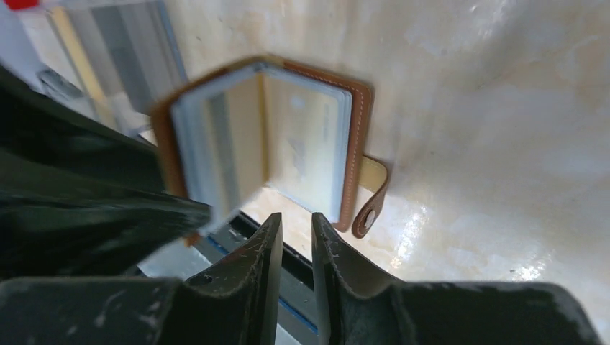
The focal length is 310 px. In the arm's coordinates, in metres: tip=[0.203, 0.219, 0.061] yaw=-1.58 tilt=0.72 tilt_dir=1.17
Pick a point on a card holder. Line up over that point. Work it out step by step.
Card holder: pixel (367, 174)
Where the gripper would land: (354, 169)
Error right in the image ≈ 0.008 m
Error up in the image ≈ -0.001 m
Image right, in the arm's axes = (cos(yaw), sin(yaw)) = (cos(-1.58), sin(-1.58)) = (-0.009, -1.000)
Image up, in the arm's axes = (-sin(yaw), cos(yaw)) = (1.000, -0.009)
Move = error right · image right + error up · image up = 0.008 · (-0.009, -1.000) + (-0.001) · (1.000, -0.009) = (-0.001, -0.008) m
Goal = tip + move = (0.203, 0.219) + (-0.001, -0.008) = (0.202, 0.211) m
Length of the move = √((-0.001)² + (-0.008)²) = 0.008 m
Already lined up (within 0.02 m)? 0.008 < 0.02, so yes
